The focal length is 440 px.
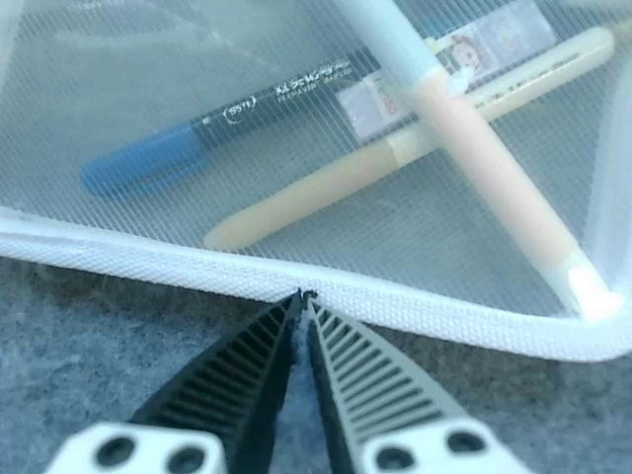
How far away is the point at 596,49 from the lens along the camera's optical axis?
13.9 centimetres

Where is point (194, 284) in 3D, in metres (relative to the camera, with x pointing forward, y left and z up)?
(0.136, 0.037, -0.013)

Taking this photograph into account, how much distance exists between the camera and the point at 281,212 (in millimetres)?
143

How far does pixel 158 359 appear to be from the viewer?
0.140m

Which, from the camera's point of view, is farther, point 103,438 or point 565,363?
point 565,363

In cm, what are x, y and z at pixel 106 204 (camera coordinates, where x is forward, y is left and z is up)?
(15.2, 7.1, 1.3)

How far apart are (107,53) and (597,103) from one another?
164mm

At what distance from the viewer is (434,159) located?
0.460ft

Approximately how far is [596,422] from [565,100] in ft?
0.313

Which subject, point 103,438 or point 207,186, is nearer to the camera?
point 103,438

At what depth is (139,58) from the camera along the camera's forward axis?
15.7 centimetres

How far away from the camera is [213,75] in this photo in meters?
0.153

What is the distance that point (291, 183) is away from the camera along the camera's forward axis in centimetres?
14.6

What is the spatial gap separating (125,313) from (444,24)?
0.139 meters

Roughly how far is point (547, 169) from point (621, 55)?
0.138 feet

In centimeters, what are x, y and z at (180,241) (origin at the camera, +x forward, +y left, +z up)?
(14.9, 4.5, 0.0)

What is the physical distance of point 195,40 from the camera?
155mm

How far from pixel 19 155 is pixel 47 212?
24mm

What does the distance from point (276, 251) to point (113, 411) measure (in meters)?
0.071

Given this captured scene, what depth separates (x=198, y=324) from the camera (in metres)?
0.141

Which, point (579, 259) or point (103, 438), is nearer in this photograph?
point (103, 438)
